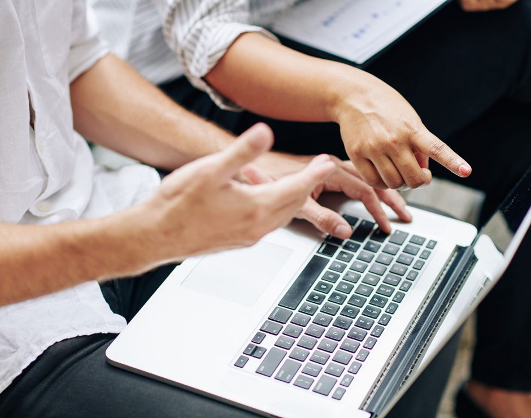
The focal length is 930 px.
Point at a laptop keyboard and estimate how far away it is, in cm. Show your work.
Location: (338, 308)
Opposite edges: (275, 379), (405, 233)
Size in the image = √((405 − 275)² + (379 − 233)²) = 195 px
Real size ≈ 22.3 cm
Distance = focal length × real size ÷ size in the image = 930 × 22.3 ÷ 195 = 106.4 cm
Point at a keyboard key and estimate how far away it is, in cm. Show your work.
Location: (303, 282)
Opposite edges: (284, 307), (322, 257)
Size in the image = √((322 − 284)² + (307 − 257)²) = 63 px
Real size ≈ 7.4 cm
Distance = focal length × real size ÷ size in the image = 930 × 7.4 ÷ 63 = 109.2 cm
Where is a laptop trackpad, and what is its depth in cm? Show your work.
Location: (239, 273)
Opposite edges: (183, 285), (291, 253)
Size in the image = √((291 − 183)² + (285 − 253)²) = 113 px
Real size ≈ 13.4 cm
Distance = focal length × real size ÷ size in the image = 930 × 13.4 ÷ 113 = 110.3 cm
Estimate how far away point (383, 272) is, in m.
1.12
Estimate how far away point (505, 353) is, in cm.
150.0
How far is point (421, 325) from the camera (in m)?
1.05
